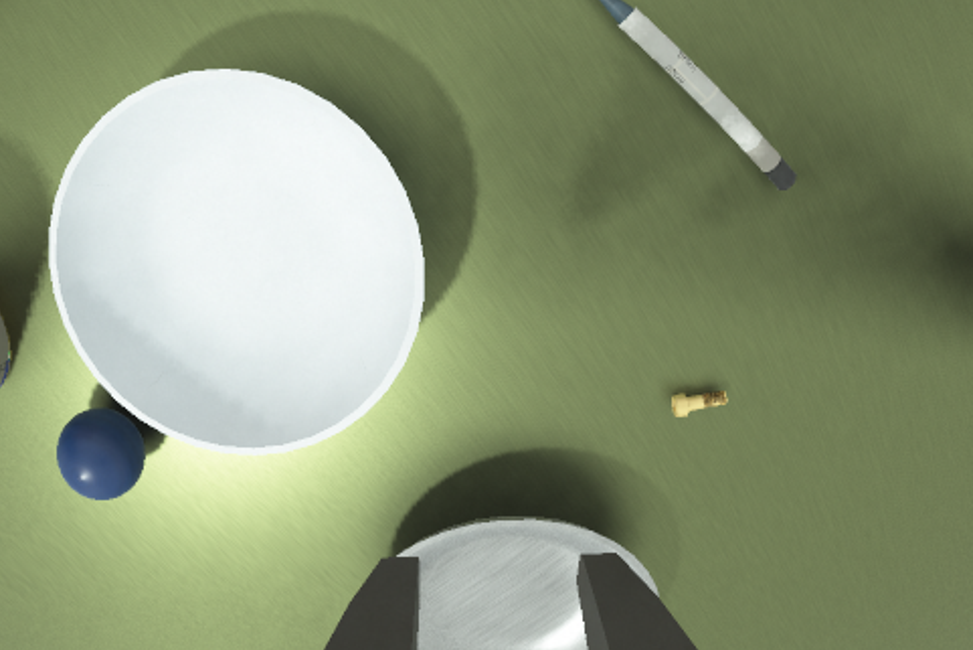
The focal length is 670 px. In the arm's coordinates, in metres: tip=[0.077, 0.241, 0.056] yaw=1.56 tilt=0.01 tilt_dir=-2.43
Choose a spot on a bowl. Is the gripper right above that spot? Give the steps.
Bowl: pixel (237, 262)
Where the gripper would land: (482, 351)
Gap right in the image ≈ -0.092 m
Gap up in the image ≈ 0.038 m
Image right, in the arm's axes = (cos(yaw), sin(yaw)) = (cos(1.56), sin(1.56)) = (0.011, 1.000)
Image up, in the arm's axes = (-sin(yaw), cos(yaw)) = (-1.000, 0.011)
Move = gap right × image right + gap up × image up = -0.092 × (0.011, 1.000) + 0.038 × (-1.000, 0.011) = (-0.039, -0.092) m
Target = tip + move = (0.077, 0.241) + (-0.039, -0.092) = (0.038, 0.149) m
Distance to move = √((-0.039)² + (-0.092)²) = 0.100 m
Lined up (within 0.02 m)? 0.100 ≥ 0.02, so no
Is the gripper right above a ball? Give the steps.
Ball: pixel (100, 454)
Where the gripper would land: (482, 351)
Gap right in the image ≈ -0.153 m
Gap up in the image ≈ -0.030 m
Image right, in the arm's axes = (cos(yaw), sin(yaw)) = (cos(1.56), sin(1.56)) = (0.011, 1.000)
Image up, in the arm's axes = (-sin(yaw), cos(yaw)) = (-1.000, 0.011)
Move = gap right × image right + gap up × image up = -0.153 × (0.011, 1.000) + (-0.030) × (-1.000, 0.011) = (0.028, -0.153) m
Target = tip + move = (0.077, 0.241) + (0.028, -0.153) = (0.105, 0.088) m
Distance to move = √(0.028² + (-0.153)²) = 0.156 m
Lined up (within 0.02 m)? 0.156 ≥ 0.02, so no
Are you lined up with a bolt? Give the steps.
Bolt: pixel (696, 401)
Where the gripper would land: (482, 351)
Gap right in the image ≈ 0.087 m
Gap up in the image ≈ -0.020 m
Image right, in the arm's axes = (cos(yaw), sin(yaw)) = (cos(1.56), sin(1.56)) = (0.011, 1.000)
Image up, in the arm's axes = (-sin(yaw), cos(yaw)) = (-1.000, 0.011)
Move = gap right × image right + gap up × image up = 0.087 × (0.011, 1.000) + (-0.020) × (-1.000, 0.011) = (0.021, 0.087) m
Target = tip + move = (0.077, 0.241) + (0.021, 0.087) = (0.098, 0.328) m
Distance to move = √(0.021² + 0.087²) = 0.089 m
Lined up (within 0.02 m)? 0.089 ≥ 0.02, so no
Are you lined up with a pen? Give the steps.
Pen: pixel (696, 86)
Where the gripper would land: (482, 351)
Gap right in the image ≈ 0.074 m
Gap up in the image ≈ 0.104 m
Image right, in the arm's axes = (cos(yaw), sin(yaw)) = (cos(1.56), sin(1.56)) = (0.011, 1.000)
Image up, in the arm's axes = (-sin(yaw), cos(yaw)) = (-1.000, 0.011)
Move = gap right × image right + gap up × image up = 0.074 × (0.011, 1.000) + 0.104 × (-1.000, 0.011) = (-0.103, 0.075) m
Target = tip + move = (0.077, 0.241) + (-0.103, 0.075) = (-0.026, 0.316) m
Distance to move = √((-0.103)² + 0.075²) = 0.127 m
Lined up (within 0.02 m)? 0.127 ≥ 0.02, so no
